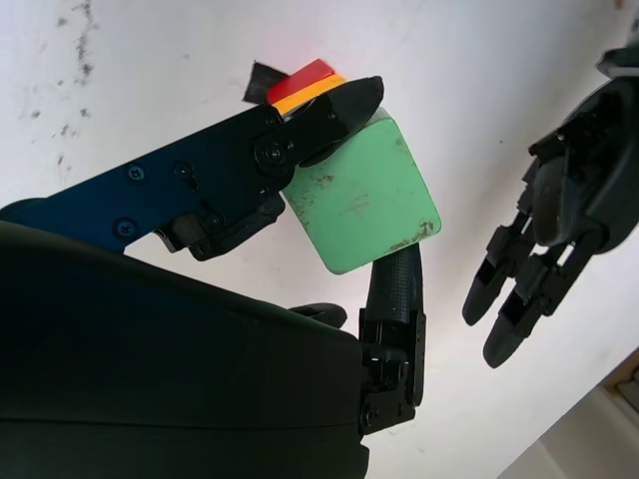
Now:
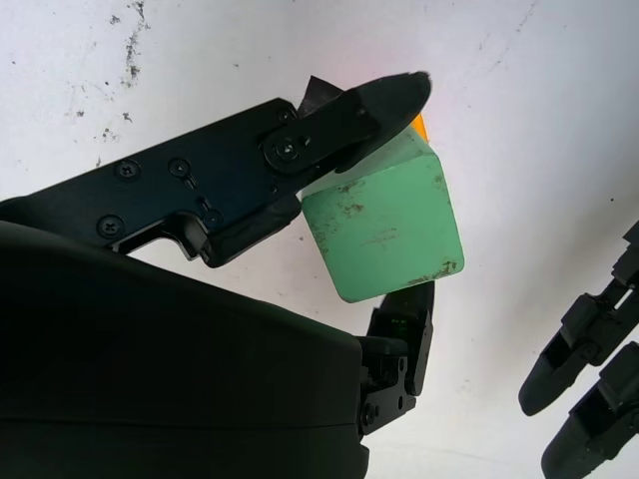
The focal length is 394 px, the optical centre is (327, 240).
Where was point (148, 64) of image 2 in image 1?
[100, 61]
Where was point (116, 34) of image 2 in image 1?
[64, 36]
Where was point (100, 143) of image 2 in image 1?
[59, 141]
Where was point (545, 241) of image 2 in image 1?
[459, 183]
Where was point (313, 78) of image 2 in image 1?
[256, 64]
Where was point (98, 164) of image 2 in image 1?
[59, 162]
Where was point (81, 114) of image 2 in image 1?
[36, 115]
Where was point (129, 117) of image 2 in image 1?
[86, 113]
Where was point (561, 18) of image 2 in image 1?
[451, 1]
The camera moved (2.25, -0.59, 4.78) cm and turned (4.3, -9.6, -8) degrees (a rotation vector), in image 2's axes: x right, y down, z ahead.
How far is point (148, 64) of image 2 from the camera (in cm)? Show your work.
Same point in image 1: (100, 61)
Lens distortion: small
With the camera's turn undone = (100, 61) rotated by (-4.3, 9.6, 8) degrees = (208, 84)
Parallax in x = 208 - 148 = 60 px
Pixels from centre = 208 - 327 = -119 px
Depth = (focal length · move right - pixels from centre · move ahead) / parallax = (394 · 2.25 - (-119) · 4.78) / 60 = (886.5 - (-568.82)) / 60 = 1455.32 / 60 = 24.3 cm
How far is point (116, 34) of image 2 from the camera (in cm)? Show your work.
Same point in image 1: (64, 36)
Lens distortion: small
With the camera's turn undone = (64, 36) rotated by (-4.3, 9.6, 8) degrees = (182, 61)
Parallax in x = 182 - 116 = 66 px
Pixels from centre = 182 - 327 = -145 px
Depth = (focal length · move right - pixels from centre · move ahead) / parallax = (394 · 2.25 - (-145) · 4.78) / 66 = (886.5 - (-693.1)) / 66 = 1579.6 / 66 = 23.9 cm
